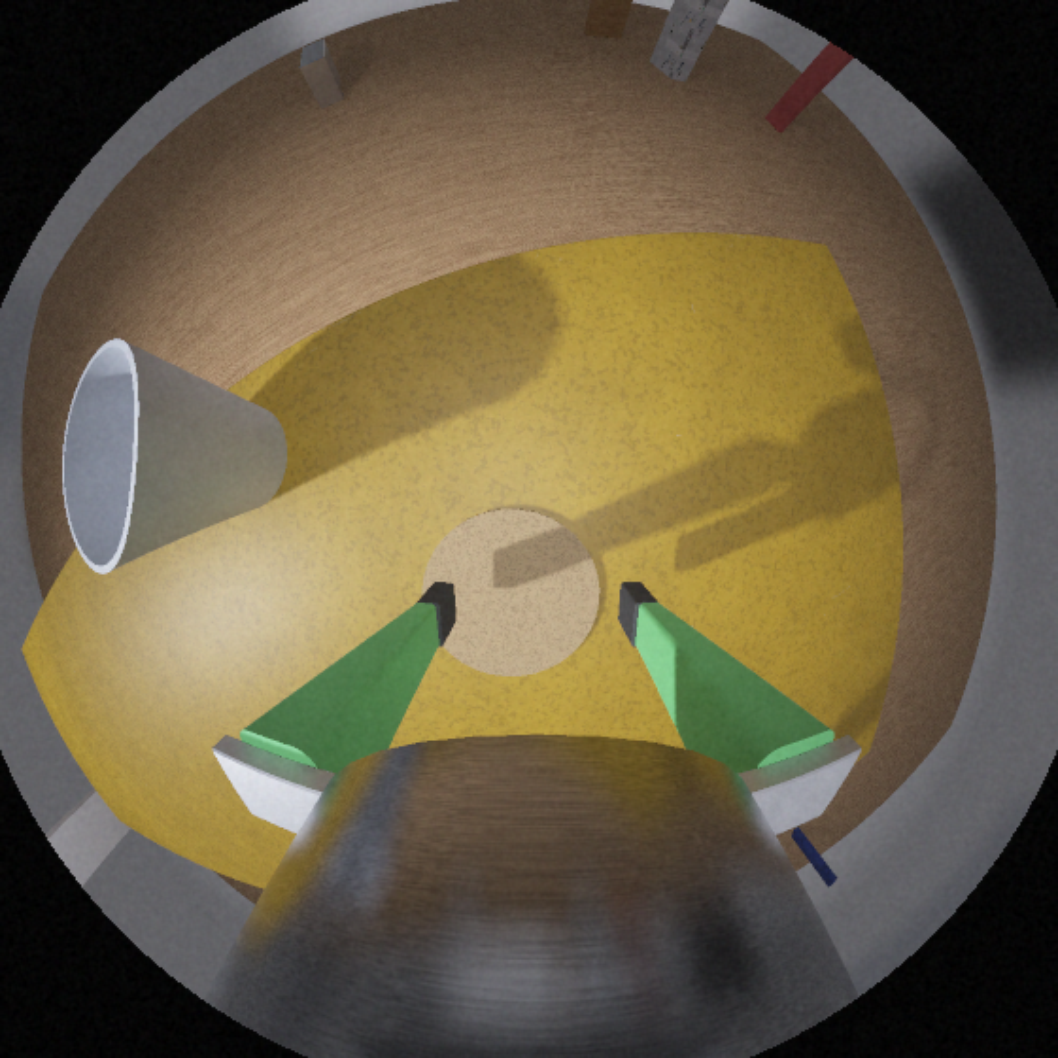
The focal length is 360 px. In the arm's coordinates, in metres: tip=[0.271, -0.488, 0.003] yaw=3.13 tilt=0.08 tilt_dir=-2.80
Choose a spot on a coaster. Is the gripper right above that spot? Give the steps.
Coaster: at (516, 592)
Going straight down, the gripper lands at: (533, 587)
Gap right in the image ≈ -0.009 m
Gap up in the image ≈ -0.003 m
Image right, in the arm's axes = (cos(yaw), sin(yaw)) = (cos(3.13), sin(3.13)) = (-1.000, 0.012)
Image up, in the arm's axes = (-sin(yaw), cos(yaw)) = (-0.012, -1.000)
Move = gap right × image right + gap up × image up = -0.009 × (-1.000, 0.012) + (-0.003) × (-0.012, -1.000) = (0.009, 0.003) m
New position = tip + move = (0.271, -0.488) + (0.009, 0.003) = (0.280, -0.485) m
Length of the move = √(0.009² + 0.003²) = 0.009 m
Lined up (within 0.02 m)? 0.009 < 0.02, so yes
